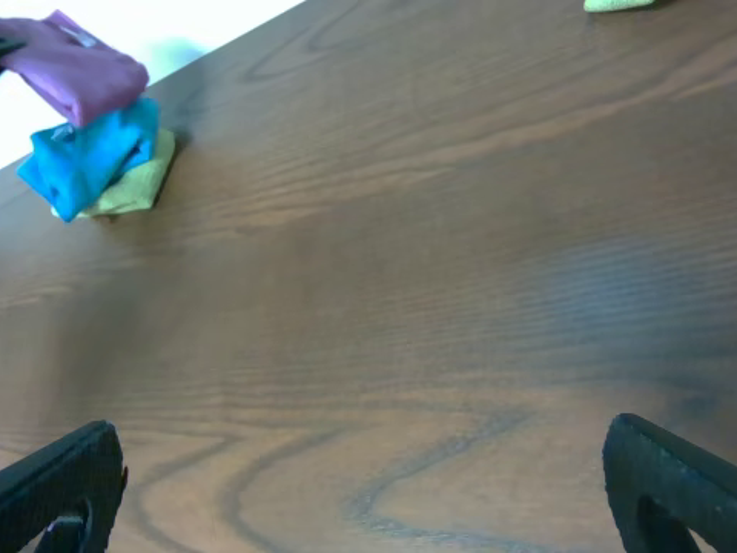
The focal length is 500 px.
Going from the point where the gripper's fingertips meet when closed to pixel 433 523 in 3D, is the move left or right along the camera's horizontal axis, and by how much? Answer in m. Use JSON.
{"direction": "right", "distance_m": 0.036}

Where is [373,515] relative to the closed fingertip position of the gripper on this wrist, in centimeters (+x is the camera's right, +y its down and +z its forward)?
(0.6, 9.6, 17.8)

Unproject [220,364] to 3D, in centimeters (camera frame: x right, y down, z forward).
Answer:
(-11.5, 6.8, 38.3)

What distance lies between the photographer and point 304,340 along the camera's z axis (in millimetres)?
354

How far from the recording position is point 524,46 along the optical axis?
38.5cm

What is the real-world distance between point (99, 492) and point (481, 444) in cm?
21.2

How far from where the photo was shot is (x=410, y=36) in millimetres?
463

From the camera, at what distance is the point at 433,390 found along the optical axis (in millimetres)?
289

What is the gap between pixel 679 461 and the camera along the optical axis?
76mm

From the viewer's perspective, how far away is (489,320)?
11.56 inches

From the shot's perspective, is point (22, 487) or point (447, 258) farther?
point (447, 258)

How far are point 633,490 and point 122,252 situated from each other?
552 mm

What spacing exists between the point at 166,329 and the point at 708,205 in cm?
40.4

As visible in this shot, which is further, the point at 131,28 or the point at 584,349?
the point at 131,28

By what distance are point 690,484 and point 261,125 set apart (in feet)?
1.662

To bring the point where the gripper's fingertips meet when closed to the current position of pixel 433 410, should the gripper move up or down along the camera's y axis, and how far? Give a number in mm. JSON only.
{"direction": "down", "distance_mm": 42}

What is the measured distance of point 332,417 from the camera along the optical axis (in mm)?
313

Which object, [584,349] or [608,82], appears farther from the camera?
[608,82]

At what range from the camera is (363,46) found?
19.40 inches

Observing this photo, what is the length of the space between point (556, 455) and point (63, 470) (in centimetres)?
22.5

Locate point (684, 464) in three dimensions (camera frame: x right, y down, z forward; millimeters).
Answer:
(47, 28, 75)

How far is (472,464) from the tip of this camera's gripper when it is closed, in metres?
0.186

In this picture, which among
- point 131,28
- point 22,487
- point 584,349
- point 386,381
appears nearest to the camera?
point 22,487

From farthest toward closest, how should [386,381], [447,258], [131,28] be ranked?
[131,28] > [447,258] > [386,381]

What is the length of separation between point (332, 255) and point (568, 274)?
0.559ft

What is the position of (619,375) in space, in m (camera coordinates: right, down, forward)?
(0.123, 0.049, 0.247)

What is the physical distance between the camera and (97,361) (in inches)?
18.22
